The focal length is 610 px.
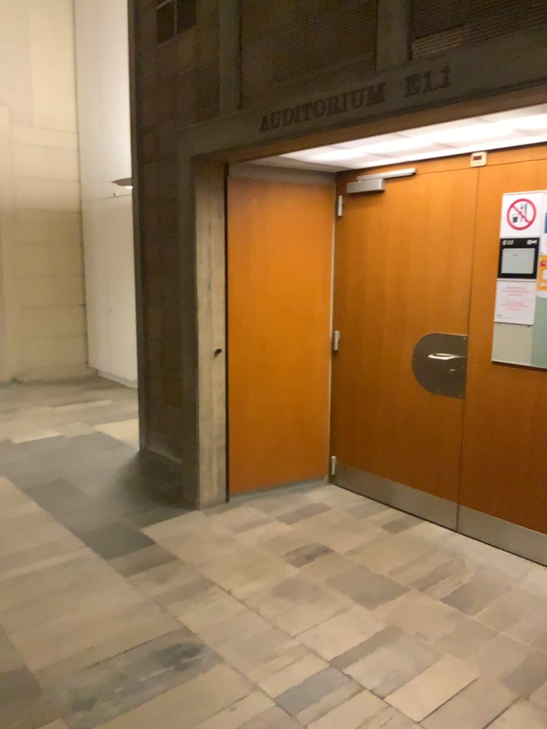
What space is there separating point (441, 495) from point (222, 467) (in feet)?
4.42

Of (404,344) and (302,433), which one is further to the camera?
(302,433)

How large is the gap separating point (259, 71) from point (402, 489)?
2613 millimetres

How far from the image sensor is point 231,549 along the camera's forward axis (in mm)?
3217

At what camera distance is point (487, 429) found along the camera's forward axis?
10.8 ft

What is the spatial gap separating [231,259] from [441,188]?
50.7 inches

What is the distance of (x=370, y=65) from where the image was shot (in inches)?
109

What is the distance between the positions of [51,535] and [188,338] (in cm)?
134

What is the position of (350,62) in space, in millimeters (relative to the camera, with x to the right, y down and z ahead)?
(371, -1396, 2885)

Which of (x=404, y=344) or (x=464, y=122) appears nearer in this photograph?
(x=464, y=122)

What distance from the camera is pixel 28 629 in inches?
98.3

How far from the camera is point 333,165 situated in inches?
142

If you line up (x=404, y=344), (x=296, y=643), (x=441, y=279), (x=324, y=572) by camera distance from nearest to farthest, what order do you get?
1. (x=296, y=643)
2. (x=324, y=572)
3. (x=441, y=279)
4. (x=404, y=344)

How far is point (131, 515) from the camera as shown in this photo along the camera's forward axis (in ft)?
11.8

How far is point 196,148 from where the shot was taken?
3.32 meters

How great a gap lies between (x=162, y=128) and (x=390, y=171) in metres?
1.69

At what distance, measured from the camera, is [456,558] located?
3.15 m

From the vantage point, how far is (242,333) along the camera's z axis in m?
3.81

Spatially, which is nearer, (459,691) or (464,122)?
(459,691)

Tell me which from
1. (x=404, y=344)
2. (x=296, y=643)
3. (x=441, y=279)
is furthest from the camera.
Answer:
(x=404, y=344)

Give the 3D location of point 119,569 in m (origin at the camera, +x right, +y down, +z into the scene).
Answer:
(-0.75, 1.05, 2.98)

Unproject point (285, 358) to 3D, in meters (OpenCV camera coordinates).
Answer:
(0.08, 0.02, 3.98)

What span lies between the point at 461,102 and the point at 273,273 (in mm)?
1870
